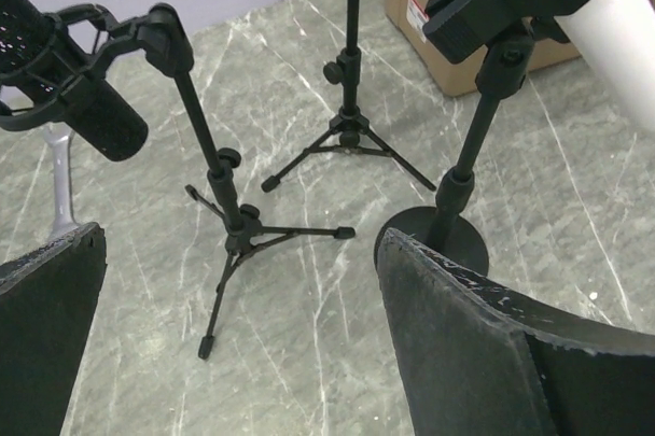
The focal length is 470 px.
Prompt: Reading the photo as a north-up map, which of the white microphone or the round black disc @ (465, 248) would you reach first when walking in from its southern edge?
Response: the round black disc

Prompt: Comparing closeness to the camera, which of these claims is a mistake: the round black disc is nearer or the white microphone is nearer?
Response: the round black disc is nearer

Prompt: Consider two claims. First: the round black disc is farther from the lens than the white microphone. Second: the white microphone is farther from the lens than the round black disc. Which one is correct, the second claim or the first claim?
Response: the first claim

